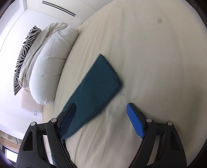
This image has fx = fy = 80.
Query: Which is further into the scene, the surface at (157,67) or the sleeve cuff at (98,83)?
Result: The sleeve cuff at (98,83) is farther.
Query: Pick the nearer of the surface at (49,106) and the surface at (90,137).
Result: That's the surface at (90,137).
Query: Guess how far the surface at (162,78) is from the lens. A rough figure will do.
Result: Roughly 0.09 m.
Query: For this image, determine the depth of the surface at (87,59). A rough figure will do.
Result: 0.26 m.
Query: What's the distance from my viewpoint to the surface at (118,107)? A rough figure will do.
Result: The surface at (118,107) sits about 0.13 m away.
